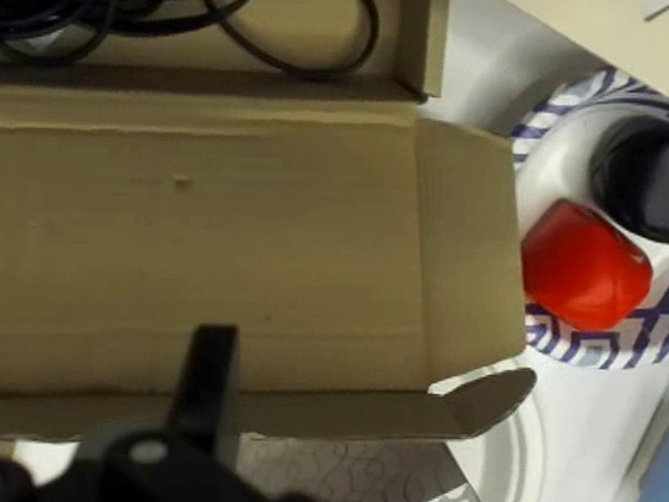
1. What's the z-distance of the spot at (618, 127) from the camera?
Approximately 0.455 m.
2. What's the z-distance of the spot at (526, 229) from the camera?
Approximately 0.463 m.
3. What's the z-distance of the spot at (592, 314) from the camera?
Approximately 0.432 m.
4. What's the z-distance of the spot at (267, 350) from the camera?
Approximately 0.362 m.
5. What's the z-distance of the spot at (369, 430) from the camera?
Approximately 0.324 m.
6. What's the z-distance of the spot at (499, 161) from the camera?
Approximately 0.387 m.
